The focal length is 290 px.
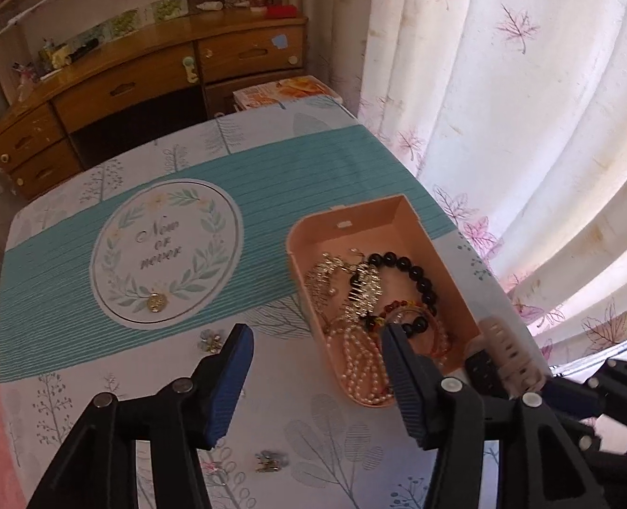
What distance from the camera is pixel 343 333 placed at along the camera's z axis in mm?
245

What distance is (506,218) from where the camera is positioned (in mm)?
391

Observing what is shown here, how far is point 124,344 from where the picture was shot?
0.23 meters

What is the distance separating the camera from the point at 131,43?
2.037 ft

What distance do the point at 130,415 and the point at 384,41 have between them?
0.69 meters

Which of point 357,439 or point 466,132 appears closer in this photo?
point 357,439

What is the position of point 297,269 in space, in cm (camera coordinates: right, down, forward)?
(-1.3, 1.2, 22.9)

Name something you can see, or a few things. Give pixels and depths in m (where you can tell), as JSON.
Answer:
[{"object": "pink tray", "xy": [376, 219], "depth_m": 0.295}, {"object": "small earring", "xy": [270, 461], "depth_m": 0.187}, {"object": "gold pendant", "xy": [156, 302], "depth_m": 0.255}, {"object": "curtain", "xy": [537, 121], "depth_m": 0.255}, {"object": "pearl strand", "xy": [364, 364]}, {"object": "black bead bracelet", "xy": [413, 270]}]

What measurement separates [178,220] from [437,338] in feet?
0.99

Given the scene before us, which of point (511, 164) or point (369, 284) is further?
point (511, 164)

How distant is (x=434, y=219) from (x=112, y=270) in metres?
0.38

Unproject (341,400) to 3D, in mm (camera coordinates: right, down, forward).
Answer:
(23, 121, 218)

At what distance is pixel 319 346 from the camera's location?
9.08 inches

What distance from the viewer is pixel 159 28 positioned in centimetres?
69.8

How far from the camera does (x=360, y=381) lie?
22.2cm

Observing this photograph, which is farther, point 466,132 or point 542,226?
point 466,132

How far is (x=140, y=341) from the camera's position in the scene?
0.23 metres

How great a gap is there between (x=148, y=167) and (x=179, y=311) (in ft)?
0.78
